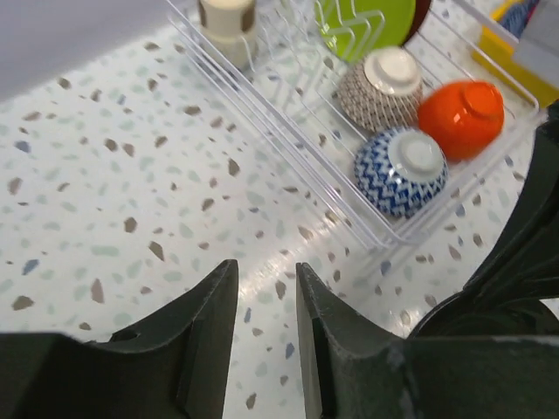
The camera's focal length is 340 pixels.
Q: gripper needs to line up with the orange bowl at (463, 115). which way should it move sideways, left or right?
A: Right.
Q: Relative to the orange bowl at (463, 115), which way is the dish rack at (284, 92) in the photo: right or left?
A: Left.
